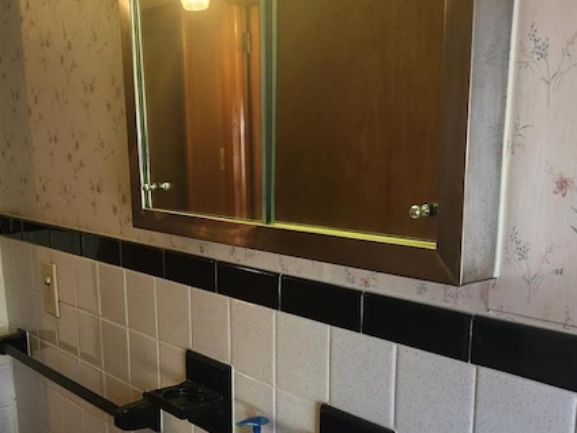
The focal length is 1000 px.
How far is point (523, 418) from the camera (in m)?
1.008
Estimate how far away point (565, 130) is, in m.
0.943
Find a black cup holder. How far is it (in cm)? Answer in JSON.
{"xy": [200, 396], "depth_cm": 143.3}
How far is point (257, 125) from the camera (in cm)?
124.2
